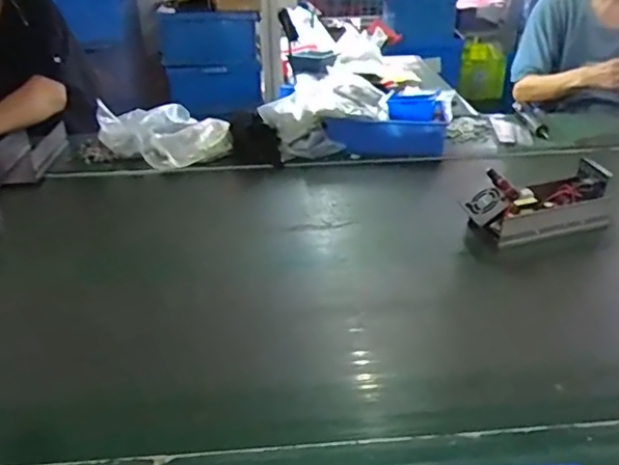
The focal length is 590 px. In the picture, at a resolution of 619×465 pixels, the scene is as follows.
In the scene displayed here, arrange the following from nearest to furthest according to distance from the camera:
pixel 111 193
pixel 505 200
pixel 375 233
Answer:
pixel 505 200, pixel 375 233, pixel 111 193

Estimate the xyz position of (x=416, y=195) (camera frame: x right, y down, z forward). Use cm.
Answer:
(23.8, -8.2, 129.8)

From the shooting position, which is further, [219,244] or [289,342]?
[219,244]

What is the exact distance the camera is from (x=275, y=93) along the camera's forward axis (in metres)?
1.625

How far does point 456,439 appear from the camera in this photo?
65.7 cm

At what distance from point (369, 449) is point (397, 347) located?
19.4cm

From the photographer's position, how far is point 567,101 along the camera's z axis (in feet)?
6.145

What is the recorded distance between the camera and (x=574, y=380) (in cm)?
74.4

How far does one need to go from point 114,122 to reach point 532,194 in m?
1.036

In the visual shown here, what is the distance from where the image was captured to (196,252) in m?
1.090

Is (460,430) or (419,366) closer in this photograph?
(460,430)

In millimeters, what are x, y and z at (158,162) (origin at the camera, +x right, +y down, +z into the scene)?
(-375, -174, 1455)

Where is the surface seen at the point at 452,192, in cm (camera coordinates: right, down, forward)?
(31.0, -8.7, 127.3)

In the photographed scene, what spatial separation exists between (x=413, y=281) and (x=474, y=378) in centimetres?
23.8

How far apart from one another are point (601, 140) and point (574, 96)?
0.386 metres

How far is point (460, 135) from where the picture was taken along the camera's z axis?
159.1 cm

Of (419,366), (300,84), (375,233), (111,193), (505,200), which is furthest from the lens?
(300,84)

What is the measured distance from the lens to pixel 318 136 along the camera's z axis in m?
1.404

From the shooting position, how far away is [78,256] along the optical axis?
109.9 centimetres

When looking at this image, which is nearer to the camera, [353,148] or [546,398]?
[546,398]

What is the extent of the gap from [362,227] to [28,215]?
2.518 feet

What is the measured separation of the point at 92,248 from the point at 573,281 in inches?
34.67

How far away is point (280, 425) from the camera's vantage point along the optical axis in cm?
68.6
